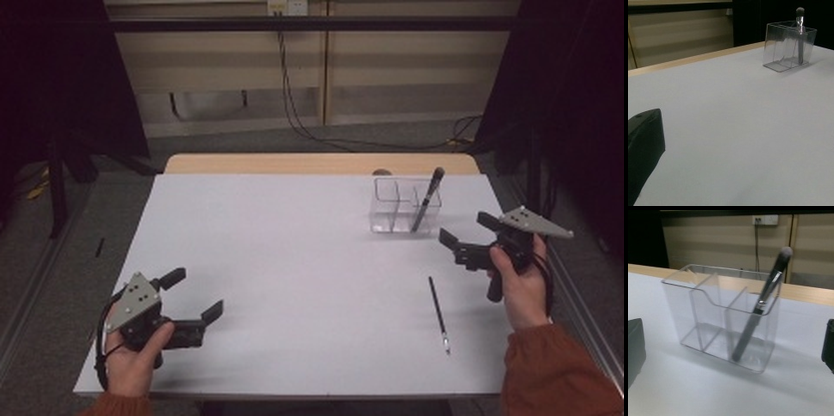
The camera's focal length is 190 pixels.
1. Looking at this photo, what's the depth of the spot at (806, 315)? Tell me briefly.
31.3 centimeters, roughly.
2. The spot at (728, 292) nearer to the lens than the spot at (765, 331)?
no
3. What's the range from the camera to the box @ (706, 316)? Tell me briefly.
It's about 20.8 centimeters away.
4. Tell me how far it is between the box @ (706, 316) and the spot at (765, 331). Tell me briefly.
Approximately 6.6 centimeters.
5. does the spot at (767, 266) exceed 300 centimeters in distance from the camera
no
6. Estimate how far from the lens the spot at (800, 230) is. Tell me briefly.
The spot at (800, 230) sits about 126.1 centimeters away.
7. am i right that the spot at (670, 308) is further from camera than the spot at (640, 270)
no
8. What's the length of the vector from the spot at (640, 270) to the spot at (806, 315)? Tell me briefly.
They're about 51.7 centimeters apart.
